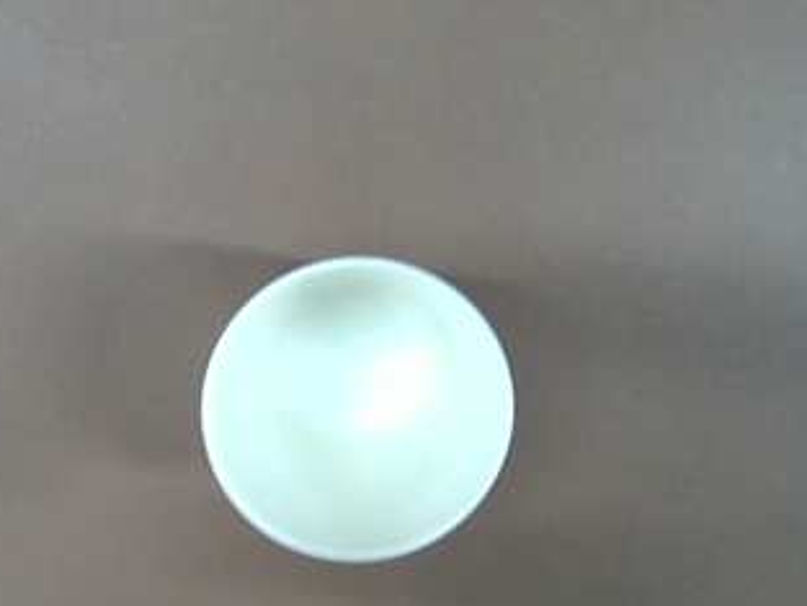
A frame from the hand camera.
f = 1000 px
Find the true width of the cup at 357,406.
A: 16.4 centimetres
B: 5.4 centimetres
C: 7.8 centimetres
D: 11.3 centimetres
C
